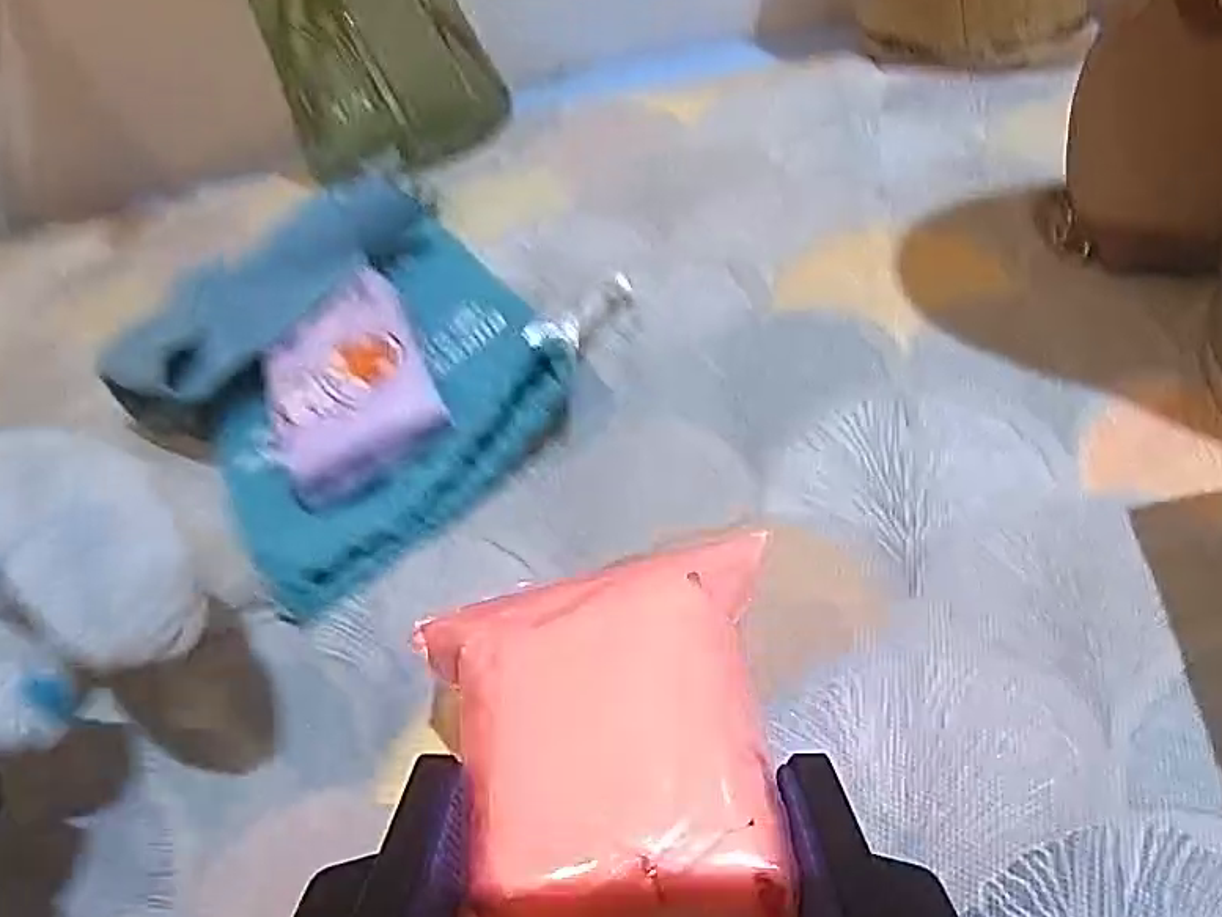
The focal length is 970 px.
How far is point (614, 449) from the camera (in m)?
0.212
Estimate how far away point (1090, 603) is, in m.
0.149
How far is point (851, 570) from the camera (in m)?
0.171
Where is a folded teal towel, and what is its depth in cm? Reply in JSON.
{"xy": [428, 428], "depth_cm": 21.3}
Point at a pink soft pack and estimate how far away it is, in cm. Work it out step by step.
Location: (607, 758)
Opposite edges: (466, 773), (764, 737)
Span in the image = √((764 - 466)² + (773 - 737)²) = 300 px
Real span ≈ 3.4 cm
Distance = focal length · real span / span in the image = 970 · 3.4 / 300 = 11.0 cm
